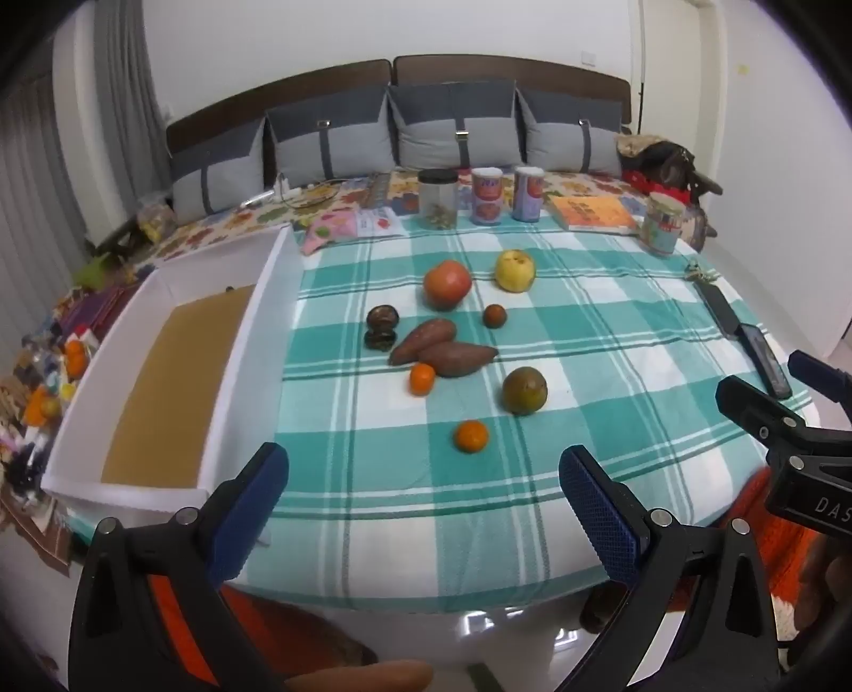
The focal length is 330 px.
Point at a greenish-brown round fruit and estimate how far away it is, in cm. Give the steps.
Pixel: (525, 385)
Edge pixels: (525, 366), (525, 414)
Apparent size = 414 − 366 = 48 px
Physical size ≈ 4.8 cm
Depth = focal length × physical size ÷ apparent size = 330 × 4.8 ÷ 48 = 33.0 cm
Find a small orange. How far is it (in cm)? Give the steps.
Pixel: (472, 433)
Edge pixels: (453, 436), (488, 436)
Apparent size = 488 − 453 = 35 px
Physical size ≈ 3.3 cm
Depth = focal length × physical size ÷ apparent size = 330 × 3.3 ÷ 35 = 31.1 cm
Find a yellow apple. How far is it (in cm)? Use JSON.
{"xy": [516, 268], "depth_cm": 45.6}
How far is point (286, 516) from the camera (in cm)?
26.8
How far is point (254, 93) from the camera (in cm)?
106.8
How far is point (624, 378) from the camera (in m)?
0.352
